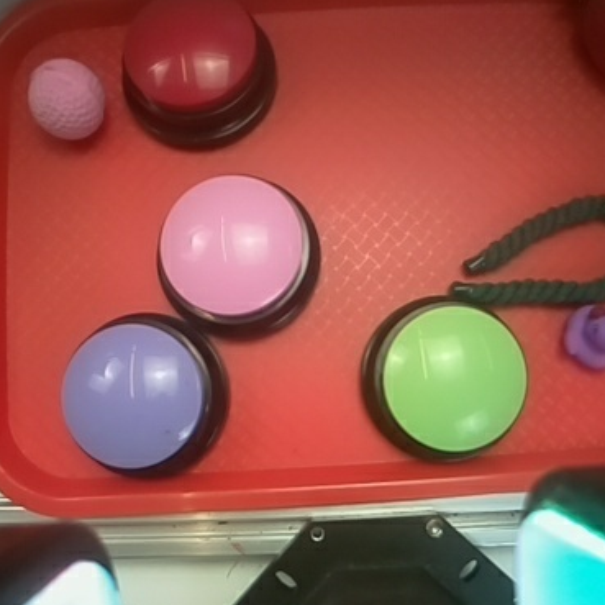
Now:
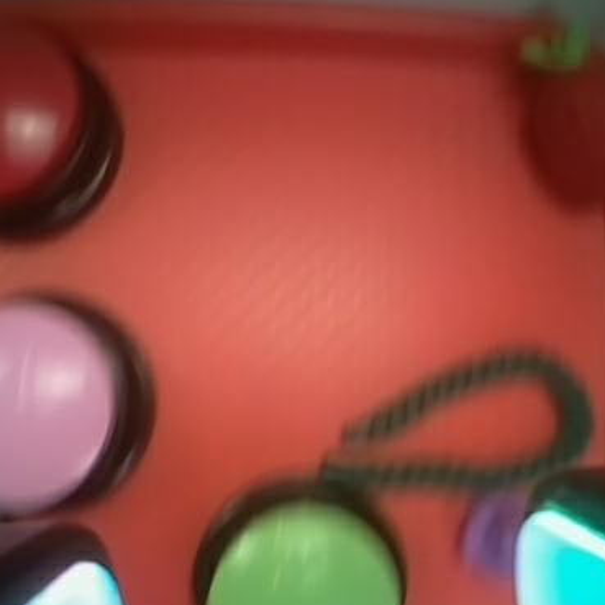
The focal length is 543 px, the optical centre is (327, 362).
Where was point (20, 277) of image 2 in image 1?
[212, 174]
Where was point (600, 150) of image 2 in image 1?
out of view
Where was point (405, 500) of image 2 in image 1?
[517, 317]
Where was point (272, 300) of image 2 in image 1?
[400, 176]
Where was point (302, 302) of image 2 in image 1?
[422, 176]
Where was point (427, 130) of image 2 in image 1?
[501, 47]
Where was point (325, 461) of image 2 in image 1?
[452, 291]
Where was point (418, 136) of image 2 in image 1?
[495, 52]
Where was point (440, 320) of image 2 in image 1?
[528, 182]
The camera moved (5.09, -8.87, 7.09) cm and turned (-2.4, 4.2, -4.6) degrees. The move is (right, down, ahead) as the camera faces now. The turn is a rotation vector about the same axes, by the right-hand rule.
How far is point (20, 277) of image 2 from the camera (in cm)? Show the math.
Same point in image 1: (212, 174)
Lens distortion: too large to triangulate
Depth ≈ 22.1 cm
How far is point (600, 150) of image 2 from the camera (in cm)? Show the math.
Same point in image 1: out of view, so can't triangulate
Depth ≈ 22.2 cm
